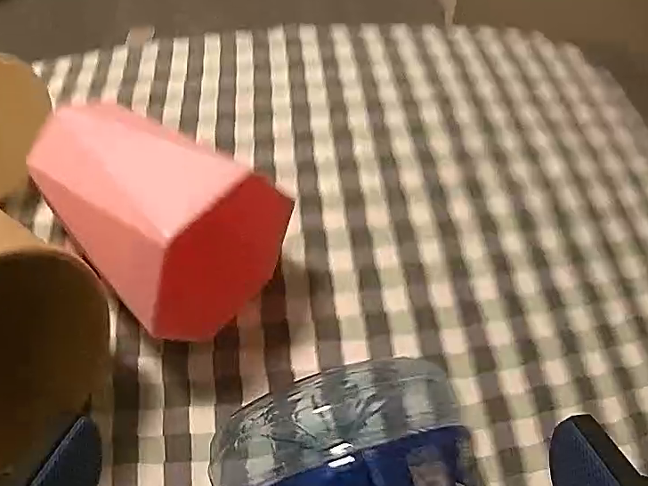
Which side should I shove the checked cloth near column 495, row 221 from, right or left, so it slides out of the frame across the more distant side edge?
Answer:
right
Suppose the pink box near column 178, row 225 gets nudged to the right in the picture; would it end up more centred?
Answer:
yes
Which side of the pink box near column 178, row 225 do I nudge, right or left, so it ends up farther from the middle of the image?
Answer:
right
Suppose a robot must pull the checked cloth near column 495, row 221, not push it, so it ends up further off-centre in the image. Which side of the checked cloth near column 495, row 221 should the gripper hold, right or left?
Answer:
right
